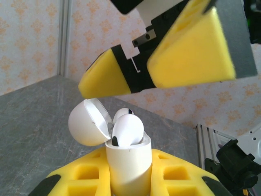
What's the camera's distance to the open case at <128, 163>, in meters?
I'd estimate 0.064 m.

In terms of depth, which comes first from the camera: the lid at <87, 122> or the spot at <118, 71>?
The nearer one is the lid at <87, 122>.

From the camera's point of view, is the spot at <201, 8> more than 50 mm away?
Yep

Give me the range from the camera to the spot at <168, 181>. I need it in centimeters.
Looks like 5.8 cm.

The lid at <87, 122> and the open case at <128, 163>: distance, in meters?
I get 0.023 m.

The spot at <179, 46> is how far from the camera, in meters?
Somewhere near 0.071 m.

